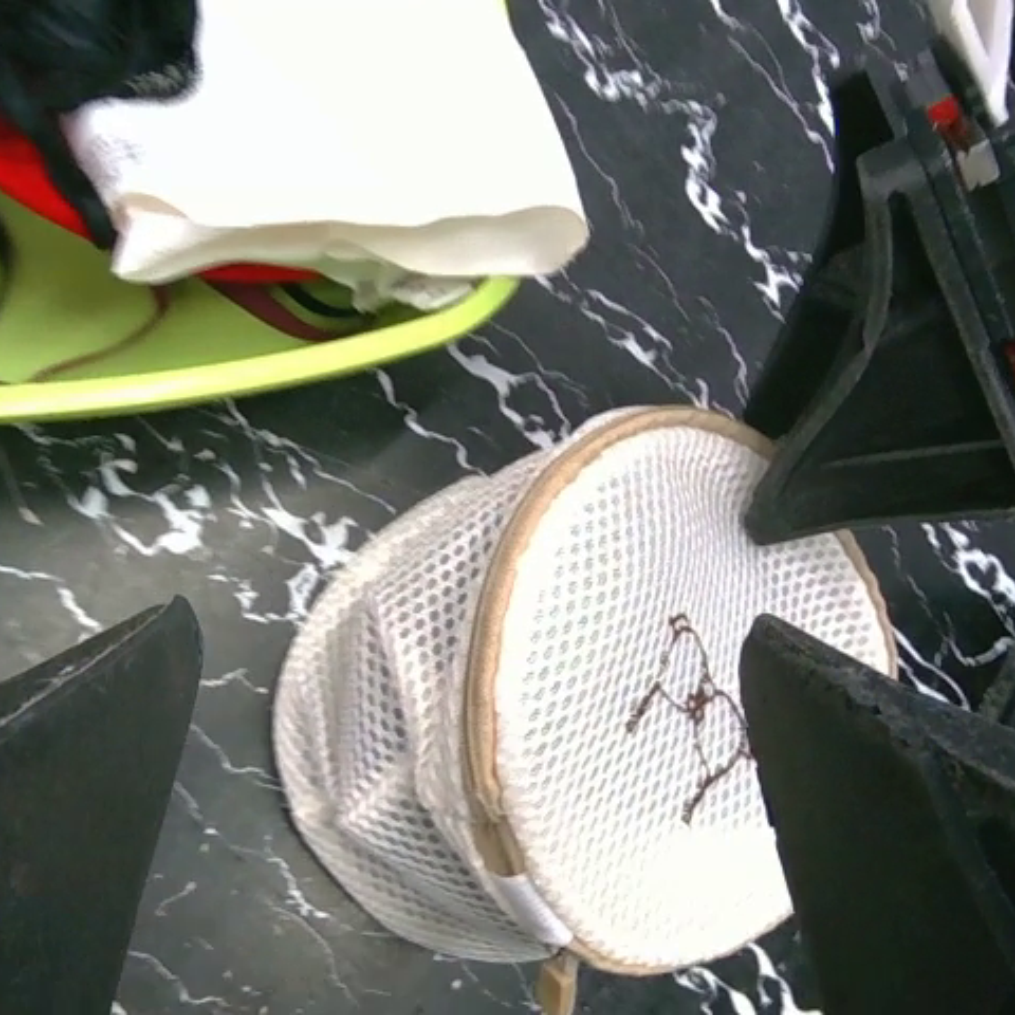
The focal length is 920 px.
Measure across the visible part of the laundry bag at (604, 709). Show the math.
Physical size ≈ 19.7 cm
Edge pixels: (343, 884), (853, 544)
Apparent size = √((853 − 343)² + (884 − 544)²) = 613 px
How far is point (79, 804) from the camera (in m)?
0.106
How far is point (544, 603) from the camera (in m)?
0.224
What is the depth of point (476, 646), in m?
0.219
